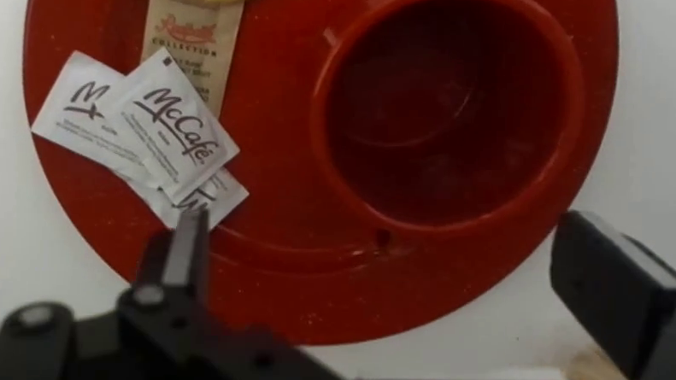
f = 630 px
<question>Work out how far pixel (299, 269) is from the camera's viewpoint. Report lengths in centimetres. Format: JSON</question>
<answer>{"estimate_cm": 32.6}</answer>
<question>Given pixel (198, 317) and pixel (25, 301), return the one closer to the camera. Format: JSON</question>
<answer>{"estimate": "pixel (198, 317)"}</answer>
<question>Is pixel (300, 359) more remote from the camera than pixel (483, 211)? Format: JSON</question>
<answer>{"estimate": false}</answer>
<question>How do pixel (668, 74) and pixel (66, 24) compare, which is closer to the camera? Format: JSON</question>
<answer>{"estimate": "pixel (66, 24)"}</answer>
